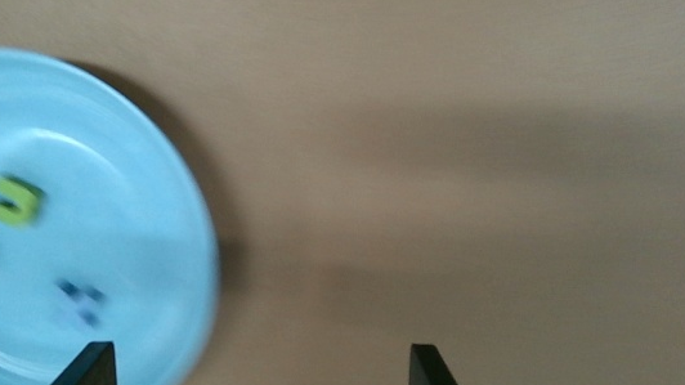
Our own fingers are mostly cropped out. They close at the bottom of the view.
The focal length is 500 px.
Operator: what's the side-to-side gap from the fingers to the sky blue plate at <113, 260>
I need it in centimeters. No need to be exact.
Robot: Roughly 8 centimeters to the left.
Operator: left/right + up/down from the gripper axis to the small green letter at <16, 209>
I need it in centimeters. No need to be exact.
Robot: To center the small green letter at <16, 209> on the tool axis, the gripper moves 13 centimeters to the left and 4 centimeters up.
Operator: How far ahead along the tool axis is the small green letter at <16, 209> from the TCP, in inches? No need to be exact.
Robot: The small green letter at <16, 209> is 4 inches ahead.
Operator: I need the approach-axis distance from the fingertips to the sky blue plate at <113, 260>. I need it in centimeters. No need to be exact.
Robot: 10 centimeters or so.
